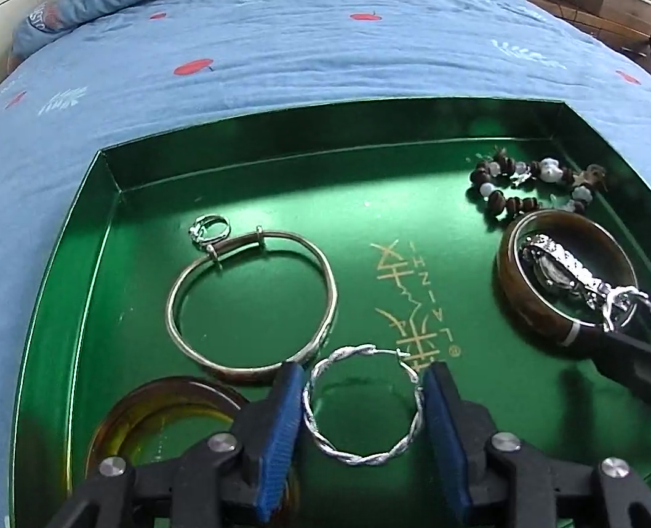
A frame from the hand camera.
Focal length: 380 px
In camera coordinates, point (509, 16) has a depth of 50.6 centimetres.
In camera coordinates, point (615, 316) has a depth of 12.4 centimetres.
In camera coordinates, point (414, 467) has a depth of 10.8 centimetres.
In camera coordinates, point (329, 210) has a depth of 18.4 centimetres.
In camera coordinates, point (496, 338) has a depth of 13.5 centimetres.
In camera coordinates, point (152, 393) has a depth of 11.5 centimetres.
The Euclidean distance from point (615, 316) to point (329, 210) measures 14.2 centimetres.
